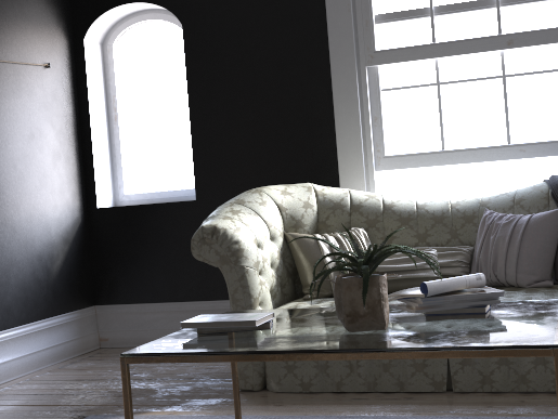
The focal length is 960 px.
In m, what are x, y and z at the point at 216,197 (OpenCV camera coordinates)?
(-0.47, -0.09, 7.09)

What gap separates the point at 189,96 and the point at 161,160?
0.69 metres

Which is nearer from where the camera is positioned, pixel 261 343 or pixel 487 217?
pixel 261 343

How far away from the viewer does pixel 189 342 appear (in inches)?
136

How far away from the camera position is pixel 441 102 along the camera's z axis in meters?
6.54

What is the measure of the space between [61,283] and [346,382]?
272 cm

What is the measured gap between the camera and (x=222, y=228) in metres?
5.33

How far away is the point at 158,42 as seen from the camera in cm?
754

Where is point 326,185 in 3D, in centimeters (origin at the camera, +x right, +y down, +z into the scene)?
(34, -17, 683)

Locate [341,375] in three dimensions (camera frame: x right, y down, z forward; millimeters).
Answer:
(330, 876, 5103)

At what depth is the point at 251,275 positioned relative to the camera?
5313 millimetres

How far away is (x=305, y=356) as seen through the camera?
310 cm

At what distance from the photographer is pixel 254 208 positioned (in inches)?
226

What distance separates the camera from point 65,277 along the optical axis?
7.02 metres

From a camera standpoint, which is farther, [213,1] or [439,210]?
[213,1]

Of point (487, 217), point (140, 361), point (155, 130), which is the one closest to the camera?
point (140, 361)

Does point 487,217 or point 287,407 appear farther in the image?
point 487,217

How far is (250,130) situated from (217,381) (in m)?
2.07

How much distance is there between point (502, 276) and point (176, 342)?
2549 mm

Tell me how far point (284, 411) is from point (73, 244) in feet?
9.76

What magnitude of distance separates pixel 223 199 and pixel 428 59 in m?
1.79

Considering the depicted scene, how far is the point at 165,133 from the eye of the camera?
756 centimetres

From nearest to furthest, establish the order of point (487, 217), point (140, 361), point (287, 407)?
point (140, 361)
point (287, 407)
point (487, 217)
